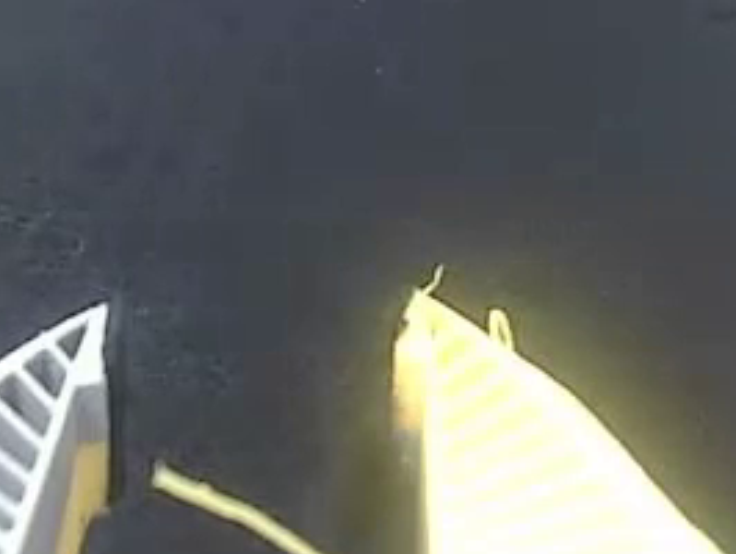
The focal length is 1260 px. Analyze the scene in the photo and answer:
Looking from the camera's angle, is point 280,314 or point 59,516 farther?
point 280,314

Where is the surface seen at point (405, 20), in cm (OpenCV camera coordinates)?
(1.2, -8.0, 39.1)

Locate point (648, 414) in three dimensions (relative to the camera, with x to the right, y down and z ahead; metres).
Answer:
(0.061, 0.029, 0.290)

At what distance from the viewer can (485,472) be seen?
4.30 inches

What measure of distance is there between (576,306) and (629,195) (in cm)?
5.0

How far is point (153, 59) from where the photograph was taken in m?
0.351

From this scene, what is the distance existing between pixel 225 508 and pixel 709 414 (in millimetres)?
113

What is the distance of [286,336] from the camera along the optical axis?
0.285 metres

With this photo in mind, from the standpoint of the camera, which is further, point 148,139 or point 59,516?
point 148,139

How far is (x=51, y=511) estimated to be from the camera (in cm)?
10.6

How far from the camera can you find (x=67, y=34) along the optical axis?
0.351m

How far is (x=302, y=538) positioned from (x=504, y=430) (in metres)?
0.140

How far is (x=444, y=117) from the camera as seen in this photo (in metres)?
0.357

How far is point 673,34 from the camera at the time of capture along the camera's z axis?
0.414 meters

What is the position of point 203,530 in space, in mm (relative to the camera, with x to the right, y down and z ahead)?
(-31, 47, 244)

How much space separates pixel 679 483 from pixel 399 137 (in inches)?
4.68

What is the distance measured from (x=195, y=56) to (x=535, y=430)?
260 mm

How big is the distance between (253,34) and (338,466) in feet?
0.509

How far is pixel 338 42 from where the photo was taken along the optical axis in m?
0.375

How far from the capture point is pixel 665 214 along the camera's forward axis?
343 mm
